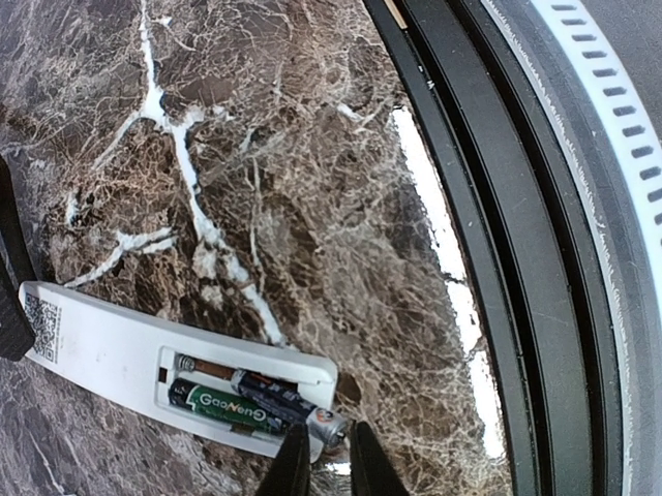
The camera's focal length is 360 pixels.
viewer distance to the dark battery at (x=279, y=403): 10.2cm
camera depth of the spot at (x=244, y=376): 10.8cm
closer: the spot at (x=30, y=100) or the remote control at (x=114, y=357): the remote control at (x=114, y=357)
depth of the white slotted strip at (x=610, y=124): 12.0cm
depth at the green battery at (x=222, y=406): 10.8cm
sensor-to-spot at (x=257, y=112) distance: 14.1cm
